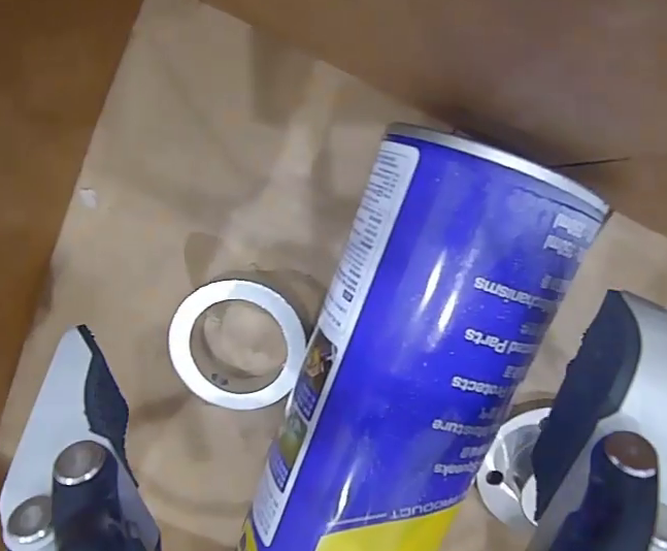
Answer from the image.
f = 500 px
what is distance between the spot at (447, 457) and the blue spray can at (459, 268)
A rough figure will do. 5 cm
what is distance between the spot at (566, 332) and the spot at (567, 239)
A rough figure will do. 8 cm
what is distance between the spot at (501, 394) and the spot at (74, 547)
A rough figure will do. 11 cm
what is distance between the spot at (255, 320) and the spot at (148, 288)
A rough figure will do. 4 cm
